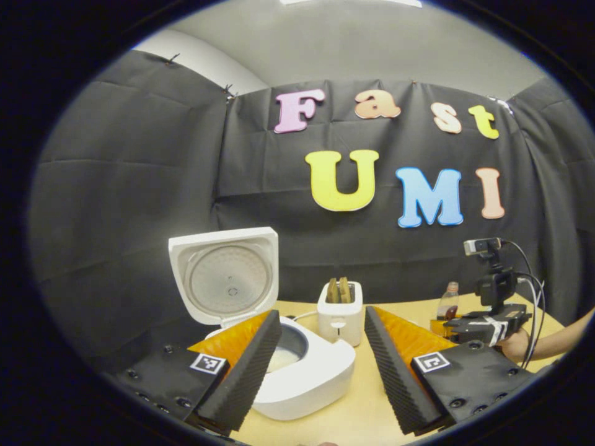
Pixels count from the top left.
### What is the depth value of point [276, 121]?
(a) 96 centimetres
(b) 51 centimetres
a

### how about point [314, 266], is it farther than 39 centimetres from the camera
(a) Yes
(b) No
a

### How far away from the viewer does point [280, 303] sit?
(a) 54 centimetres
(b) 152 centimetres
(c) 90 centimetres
c

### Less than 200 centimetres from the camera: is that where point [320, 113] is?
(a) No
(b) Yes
b

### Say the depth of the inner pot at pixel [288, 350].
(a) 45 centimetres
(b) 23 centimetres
a

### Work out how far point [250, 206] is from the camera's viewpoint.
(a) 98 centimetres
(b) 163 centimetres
a

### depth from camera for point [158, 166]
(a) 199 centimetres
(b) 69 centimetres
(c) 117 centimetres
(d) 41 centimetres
b

